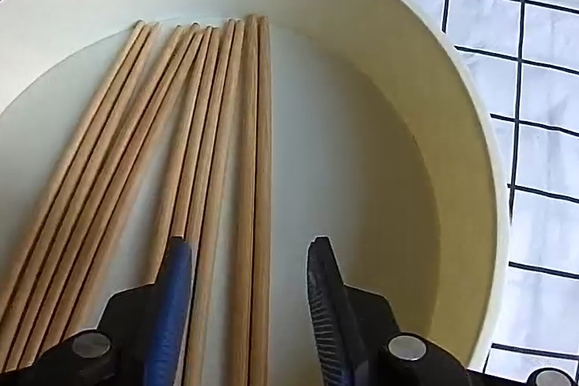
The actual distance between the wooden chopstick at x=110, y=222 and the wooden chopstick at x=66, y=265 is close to 29 millimeters.
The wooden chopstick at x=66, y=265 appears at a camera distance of 207 millimeters.
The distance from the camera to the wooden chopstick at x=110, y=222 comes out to 215 millimeters.
